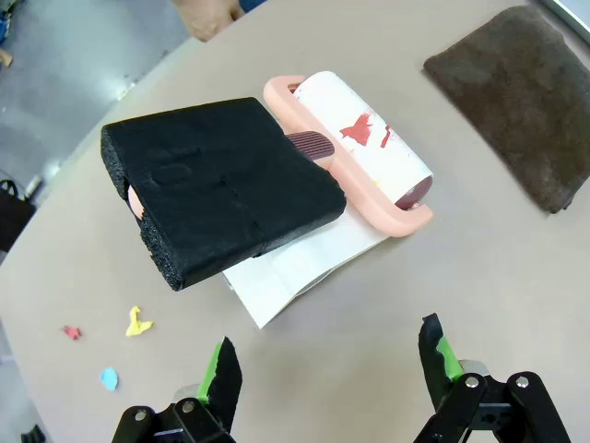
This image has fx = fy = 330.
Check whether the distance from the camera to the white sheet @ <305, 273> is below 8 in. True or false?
True.
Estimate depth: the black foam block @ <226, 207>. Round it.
It's about 5 in away.
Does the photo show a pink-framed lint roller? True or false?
True.
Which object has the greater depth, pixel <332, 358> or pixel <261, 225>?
It's pixel <332, 358>.
